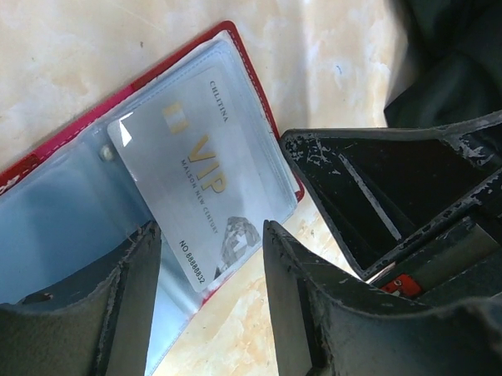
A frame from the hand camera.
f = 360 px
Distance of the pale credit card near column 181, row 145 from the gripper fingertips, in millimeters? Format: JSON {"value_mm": 37}
